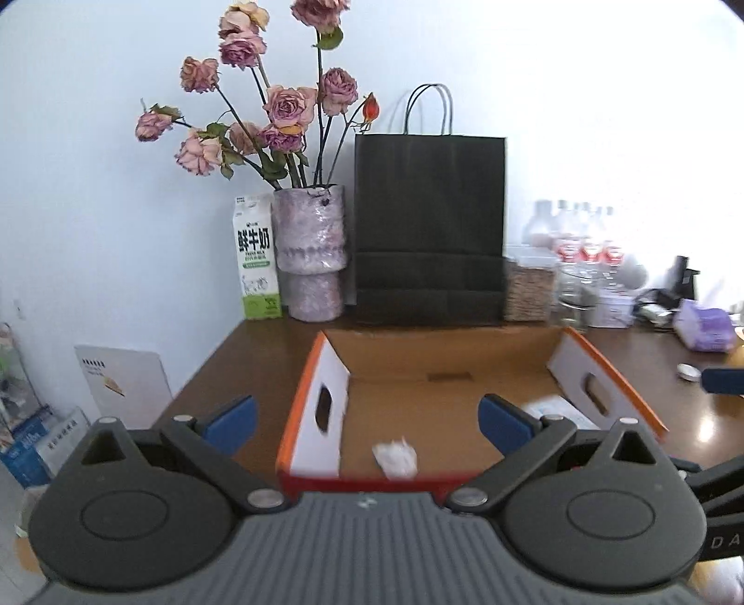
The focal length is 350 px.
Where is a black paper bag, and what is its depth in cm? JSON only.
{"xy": [430, 228], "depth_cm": 56.4}
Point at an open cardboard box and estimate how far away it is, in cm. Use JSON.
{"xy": [447, 363], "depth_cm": 44.2}
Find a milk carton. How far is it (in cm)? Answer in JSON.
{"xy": [256, 258], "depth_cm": 61.7}
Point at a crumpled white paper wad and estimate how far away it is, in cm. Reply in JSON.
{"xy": [395, 459], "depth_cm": 30.0}
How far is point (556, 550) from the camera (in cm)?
4.0
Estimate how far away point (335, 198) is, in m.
0.563
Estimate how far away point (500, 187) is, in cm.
51.6
